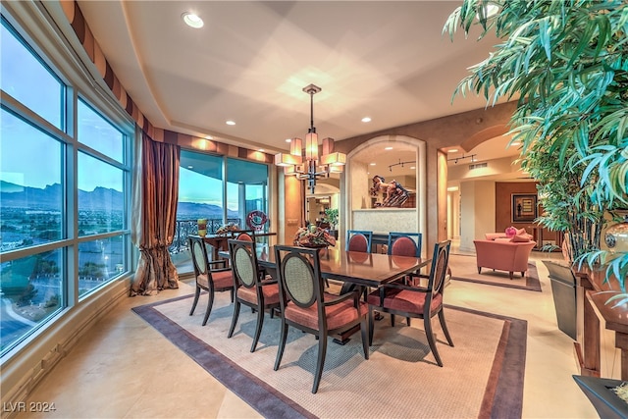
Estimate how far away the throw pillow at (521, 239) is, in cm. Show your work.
Edge pixels: (510, 238), (530, 238)
Physical size ≈ 38.9 cm
Apparent size = 530 - 510 = 20 px
Focal length ≈ 270 px
Depth = focal length × physical size / apparent size = 270 × 38.9 / 20 = 525.1 cm
